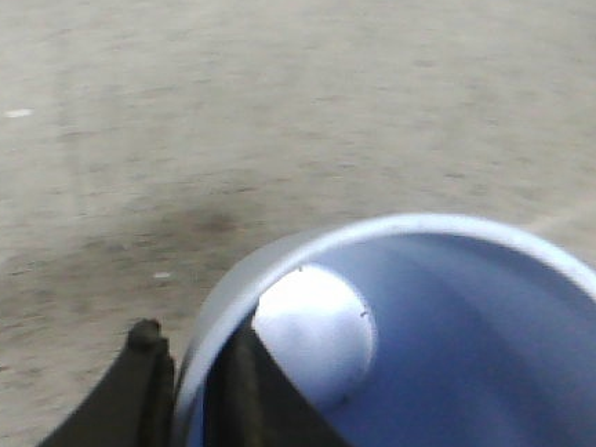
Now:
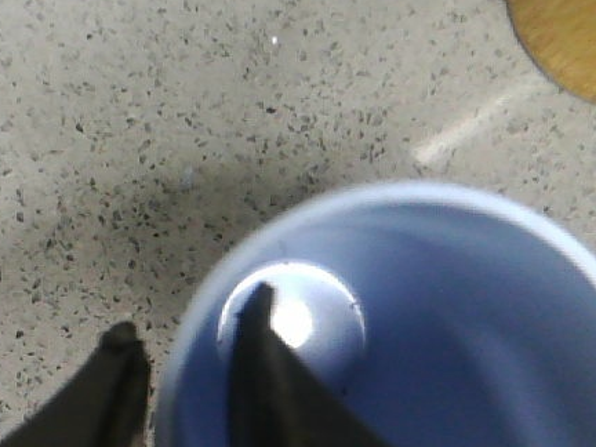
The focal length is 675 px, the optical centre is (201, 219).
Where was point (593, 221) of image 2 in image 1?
out of view
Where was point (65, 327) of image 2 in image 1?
hidden
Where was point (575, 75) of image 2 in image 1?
out of view
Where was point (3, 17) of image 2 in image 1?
[261, 77]
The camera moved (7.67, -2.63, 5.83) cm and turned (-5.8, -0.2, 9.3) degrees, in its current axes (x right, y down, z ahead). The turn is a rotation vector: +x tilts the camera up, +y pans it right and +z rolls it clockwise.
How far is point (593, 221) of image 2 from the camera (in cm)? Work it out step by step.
Same point in image 1: out of view, so can't triangulate
Estimated depth ≈ 21.7 cm
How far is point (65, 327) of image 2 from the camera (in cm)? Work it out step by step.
Same point in image 1: hidden, so can't triangulate
Estimated depth ≈ 20.6 cm
